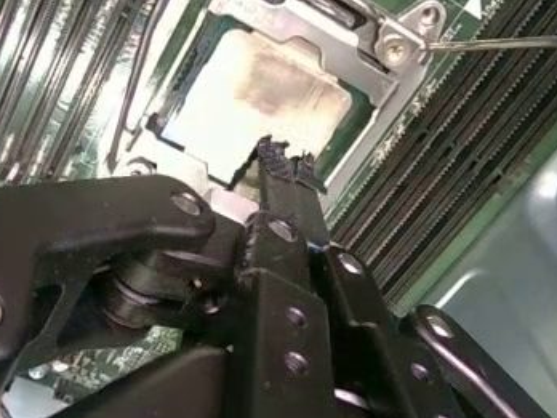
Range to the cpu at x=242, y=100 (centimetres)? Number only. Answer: 18.4
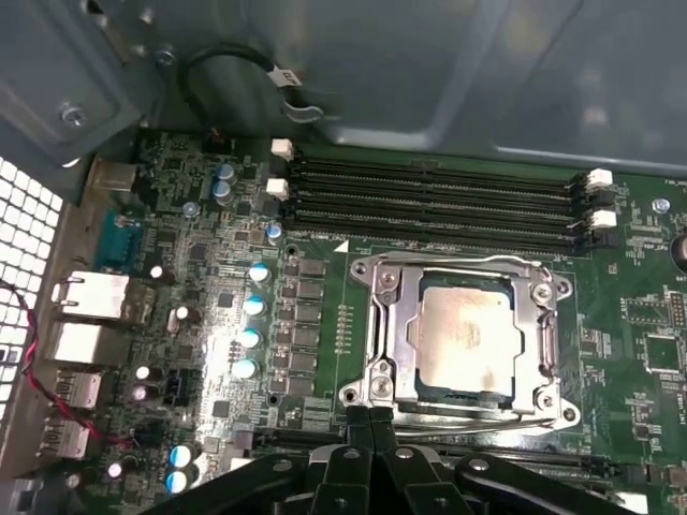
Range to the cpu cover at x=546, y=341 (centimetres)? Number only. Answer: 18.4
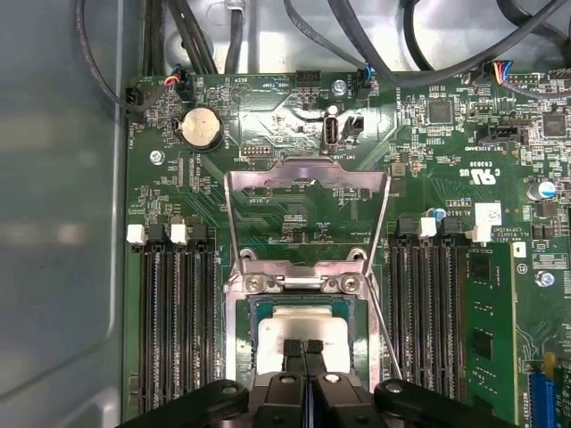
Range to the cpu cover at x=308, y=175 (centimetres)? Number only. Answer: 17.3
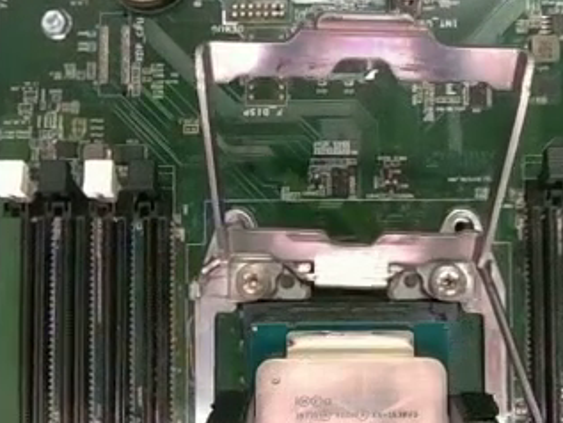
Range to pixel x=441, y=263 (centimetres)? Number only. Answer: 17.0
